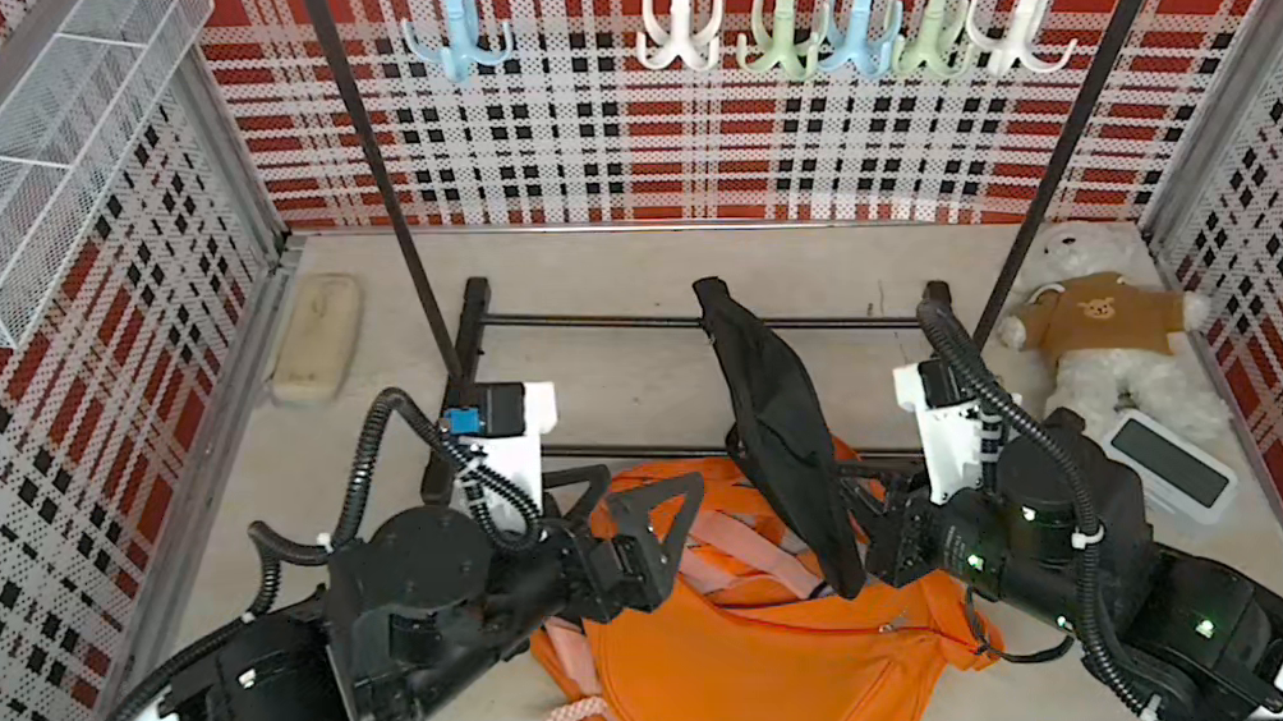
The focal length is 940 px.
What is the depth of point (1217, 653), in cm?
47.9
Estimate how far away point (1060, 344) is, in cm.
104.7
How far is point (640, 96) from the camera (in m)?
1.132
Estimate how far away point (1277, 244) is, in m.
1.041
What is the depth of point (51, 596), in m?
0.845
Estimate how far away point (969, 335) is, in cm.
99.9
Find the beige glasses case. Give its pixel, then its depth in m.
(325, 312), 1.100 m
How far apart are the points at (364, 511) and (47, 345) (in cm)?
59.2
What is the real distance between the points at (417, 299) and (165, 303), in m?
0.318
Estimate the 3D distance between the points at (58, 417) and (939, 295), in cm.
94.1
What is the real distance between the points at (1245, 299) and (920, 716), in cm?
67.2
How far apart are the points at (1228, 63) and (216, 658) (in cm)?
115.2
